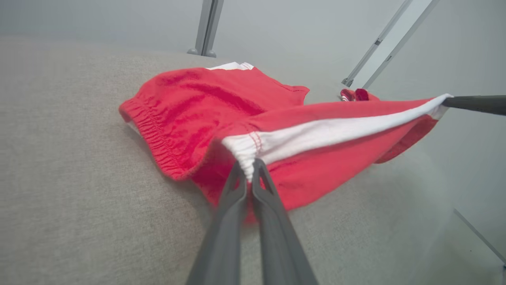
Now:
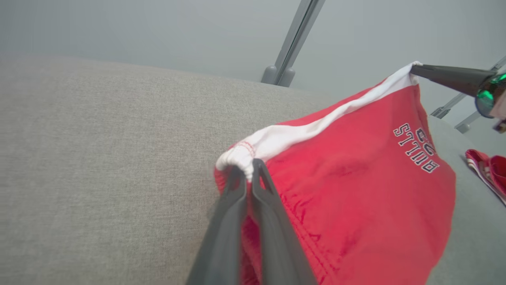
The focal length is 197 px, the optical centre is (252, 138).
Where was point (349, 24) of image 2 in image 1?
[253, 10]
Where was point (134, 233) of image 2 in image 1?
[57, 129]
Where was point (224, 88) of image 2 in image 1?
[134, 54]
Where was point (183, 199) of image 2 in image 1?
[96, 112]
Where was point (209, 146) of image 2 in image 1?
[118, 86]
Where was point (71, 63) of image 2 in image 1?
out of view
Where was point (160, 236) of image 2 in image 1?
[78, 130]
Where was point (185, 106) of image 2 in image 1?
[96, 64]
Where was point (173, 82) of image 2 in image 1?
[84, 50]
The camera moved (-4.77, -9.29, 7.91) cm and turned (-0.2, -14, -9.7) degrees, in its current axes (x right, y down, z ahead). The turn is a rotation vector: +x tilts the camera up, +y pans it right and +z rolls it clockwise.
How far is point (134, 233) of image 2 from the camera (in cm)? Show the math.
In image 1: (57, 129)
Lens distortion: too large to triangulate
Estimated depth ≈ 12.2 cm
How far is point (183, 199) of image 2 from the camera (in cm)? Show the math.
In image 1: (96, 112)
Lens distortion: small
Corrected for the turn = (96, 112) rotated by (0.2, 14, 9.7) degrees = (168, 96)
Shift in y = 96 - 199 = -103 px
Pixels from centre = 96 - 138 = -42 px
Depth = (focal length · move down - pixels from centre · move ahead) / shift = (197 · (-9.29) - (-42) · 7.91) / (-103) = (-1830.13 - (-332.22)) / (-103) = -1497.91 / (-103) = 14.5 cm
